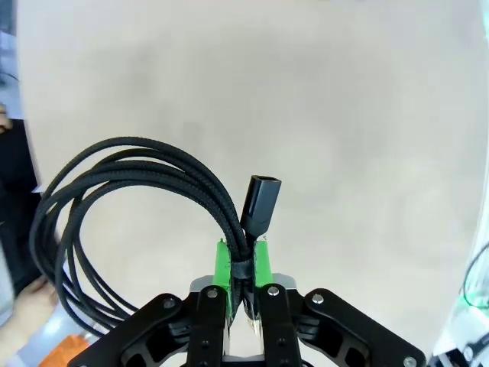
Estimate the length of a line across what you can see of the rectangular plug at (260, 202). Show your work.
Actual size ≈ 3.3 cm
Opposite edges: (251, 238), (267, 177)
Size in pixels = √((267 - 251)² + (238 - 177)²) = 63 px
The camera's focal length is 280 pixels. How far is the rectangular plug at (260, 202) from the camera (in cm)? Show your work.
Distance from the camera = focal length × actual size / size in pixels = 280 × 3.3 / 63 = 14.7 cm
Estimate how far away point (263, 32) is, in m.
0.236
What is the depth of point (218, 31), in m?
0.237
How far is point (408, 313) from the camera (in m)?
0.346
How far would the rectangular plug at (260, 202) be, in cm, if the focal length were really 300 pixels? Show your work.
Distance from the camera = focal length × actual size / size in pixels = 300 × 3.3 / 63 = 15.7 cm
